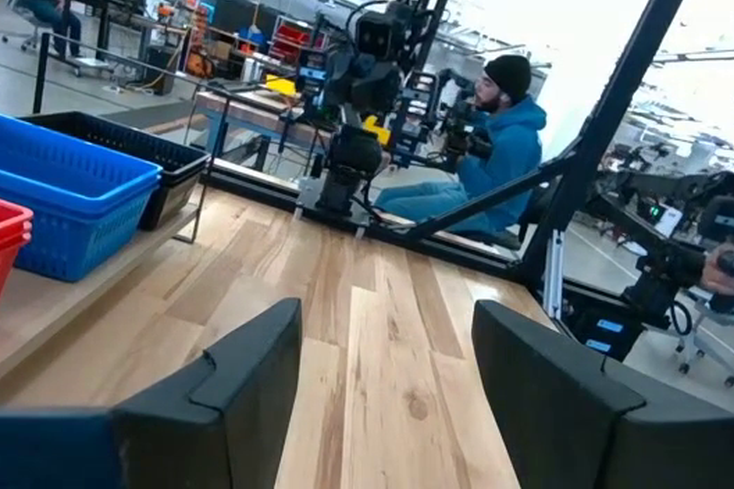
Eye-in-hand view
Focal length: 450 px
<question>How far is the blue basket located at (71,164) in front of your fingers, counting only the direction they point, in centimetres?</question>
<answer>28.5 centimetres</answer>
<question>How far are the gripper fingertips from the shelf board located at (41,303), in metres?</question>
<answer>0.278 metres</answer>
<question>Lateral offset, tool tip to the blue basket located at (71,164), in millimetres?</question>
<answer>Left by 254 millimetres</answer>
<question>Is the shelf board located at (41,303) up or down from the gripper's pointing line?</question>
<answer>Down</answer>
